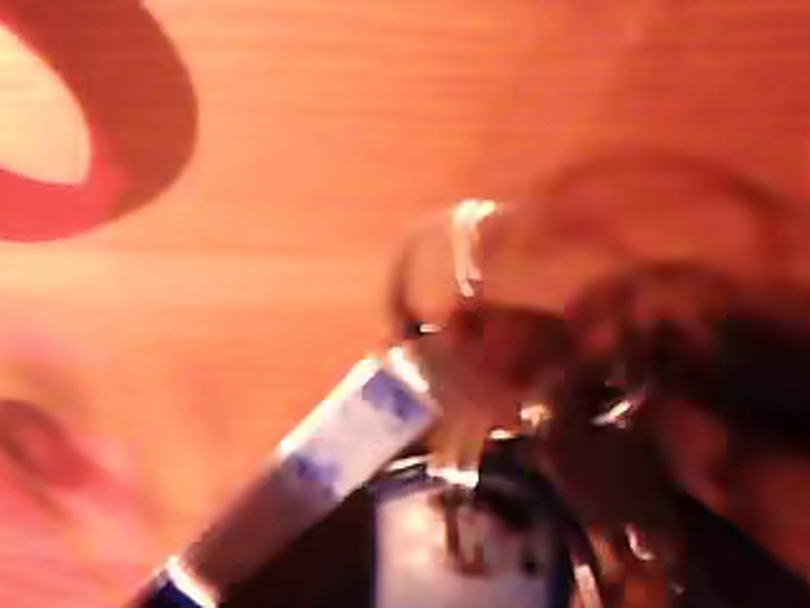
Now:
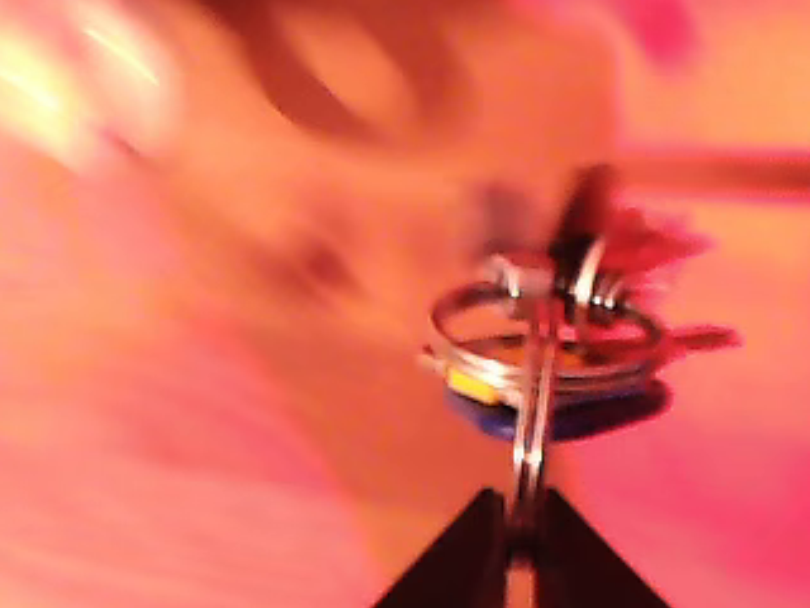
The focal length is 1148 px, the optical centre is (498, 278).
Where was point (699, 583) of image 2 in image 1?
out of view
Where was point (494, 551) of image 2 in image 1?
on the gripper
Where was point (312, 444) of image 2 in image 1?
out of view
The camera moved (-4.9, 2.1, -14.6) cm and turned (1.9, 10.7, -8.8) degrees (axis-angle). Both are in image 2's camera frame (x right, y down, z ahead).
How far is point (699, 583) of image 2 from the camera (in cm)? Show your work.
Same point in image 1: out of view, so can't triangulate
Estimated depth ≈ 30.8 cm
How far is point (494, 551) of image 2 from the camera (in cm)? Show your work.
Same point in image 1: it moves with the camera, so can't triangulate
Estimated depth ≈ 11.2 cm
